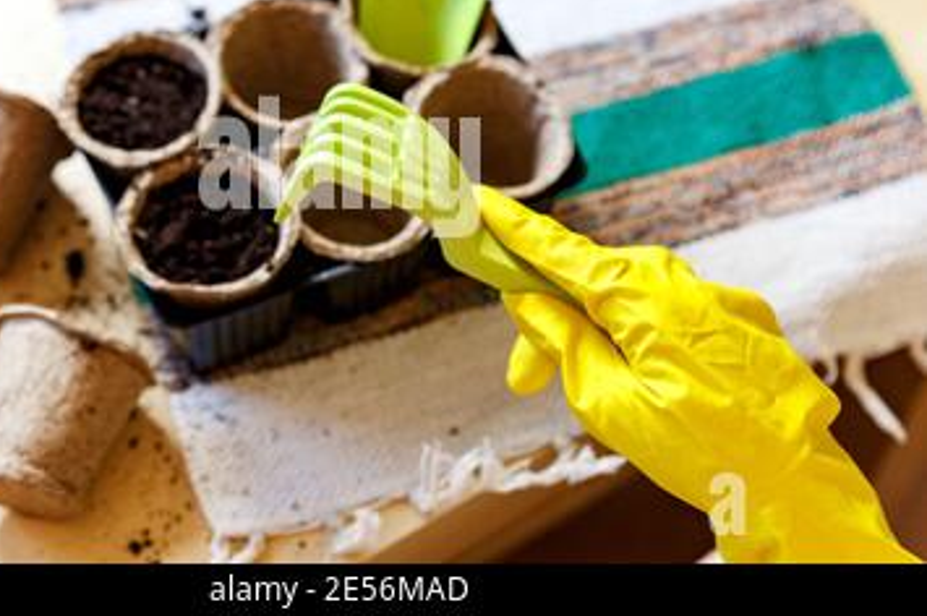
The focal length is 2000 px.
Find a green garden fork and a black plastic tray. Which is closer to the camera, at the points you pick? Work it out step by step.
Green garden fork: pixel (406, 181), depth ≈ 66.5 cm
Black plastic tray: pixel (296, 280), depth ≈ 80.1 cm
Depths: 66.5 < 80.1
Closer to the camera: green garden fork
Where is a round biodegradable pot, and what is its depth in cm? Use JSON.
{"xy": [50, 411], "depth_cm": 76.8}
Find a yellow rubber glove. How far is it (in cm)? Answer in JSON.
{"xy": [693, 392], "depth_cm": 65.6}
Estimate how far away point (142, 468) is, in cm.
80.9
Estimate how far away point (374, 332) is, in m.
0.85
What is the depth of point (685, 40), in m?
0.93
